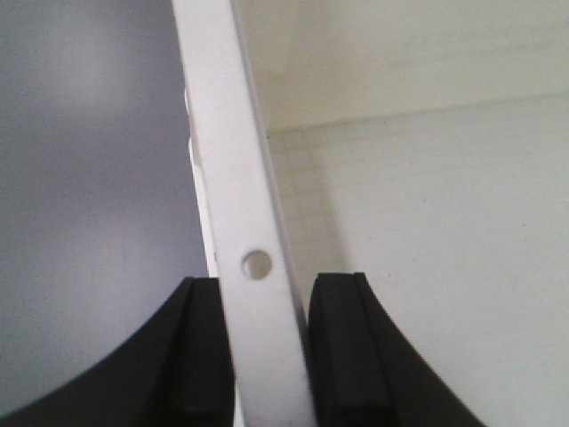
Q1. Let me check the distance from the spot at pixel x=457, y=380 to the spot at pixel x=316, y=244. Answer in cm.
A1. Around 12.6 cm.

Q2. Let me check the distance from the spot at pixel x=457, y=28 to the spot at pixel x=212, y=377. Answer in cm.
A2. Around 26.9 cm.

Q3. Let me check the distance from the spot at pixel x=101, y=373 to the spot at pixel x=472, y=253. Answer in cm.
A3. Around 30.0 cm.

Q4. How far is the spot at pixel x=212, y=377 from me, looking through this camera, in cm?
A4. Depth: 8.2 cm.

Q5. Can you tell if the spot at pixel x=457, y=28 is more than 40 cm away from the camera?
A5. nope

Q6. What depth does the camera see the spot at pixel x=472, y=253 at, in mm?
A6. Approximately 320 mm.

